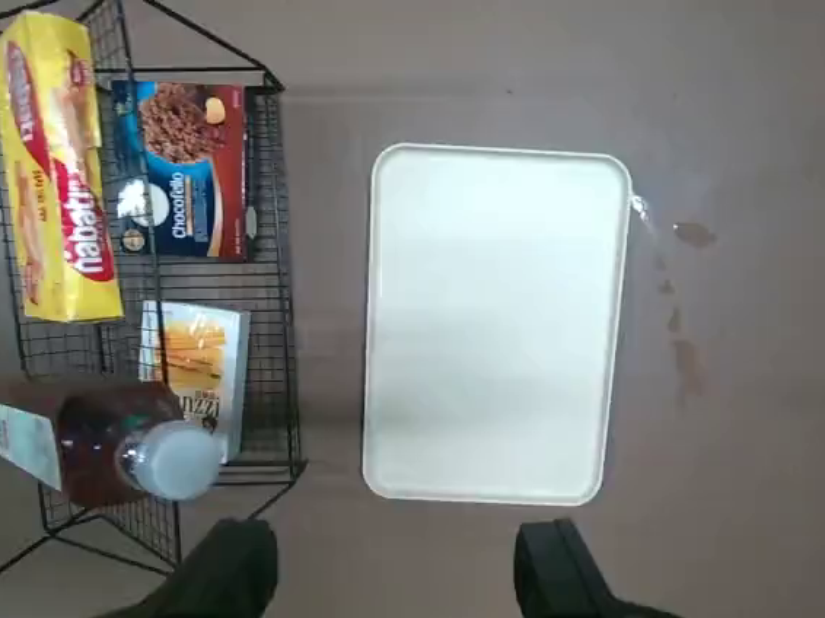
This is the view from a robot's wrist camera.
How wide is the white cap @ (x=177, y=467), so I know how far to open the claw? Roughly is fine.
4 cm
